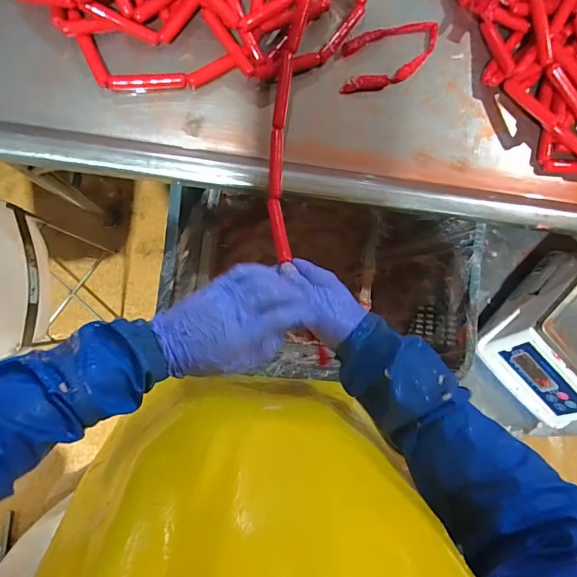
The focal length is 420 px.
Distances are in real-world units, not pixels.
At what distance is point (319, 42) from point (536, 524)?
0.633 m

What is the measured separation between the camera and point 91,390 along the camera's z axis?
36.6 cm

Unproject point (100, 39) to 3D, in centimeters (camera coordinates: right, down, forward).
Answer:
(-24.9, -33.0, 56.4)

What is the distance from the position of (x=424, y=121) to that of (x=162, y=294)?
0.469m

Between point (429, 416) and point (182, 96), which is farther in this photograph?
point (182, 96)

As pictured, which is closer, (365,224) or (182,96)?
(182,96)

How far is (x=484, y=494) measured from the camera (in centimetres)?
36.0

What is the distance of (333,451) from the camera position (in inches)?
12.97

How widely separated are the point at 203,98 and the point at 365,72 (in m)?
0.235

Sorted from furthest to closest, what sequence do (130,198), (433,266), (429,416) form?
1. (130,198)
2. (433,266)
3. (429,416)

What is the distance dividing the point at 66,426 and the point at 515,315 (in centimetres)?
69.6

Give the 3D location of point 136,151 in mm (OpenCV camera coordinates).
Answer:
(-202, -183, 563)

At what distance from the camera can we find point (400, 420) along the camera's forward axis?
41.0cm

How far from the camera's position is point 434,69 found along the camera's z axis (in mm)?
624

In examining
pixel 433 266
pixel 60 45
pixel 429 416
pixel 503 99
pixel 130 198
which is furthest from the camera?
pixel 130 198

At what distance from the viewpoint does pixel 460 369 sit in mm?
697

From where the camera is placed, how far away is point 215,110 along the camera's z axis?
0.586 meters

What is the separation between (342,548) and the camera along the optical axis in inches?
9.14

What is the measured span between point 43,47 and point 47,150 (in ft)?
0.487

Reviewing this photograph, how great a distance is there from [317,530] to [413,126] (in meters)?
0.560

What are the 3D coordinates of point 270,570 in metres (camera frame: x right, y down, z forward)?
(-0.009, 0.142, 0.210)

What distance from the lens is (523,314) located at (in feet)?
2.345
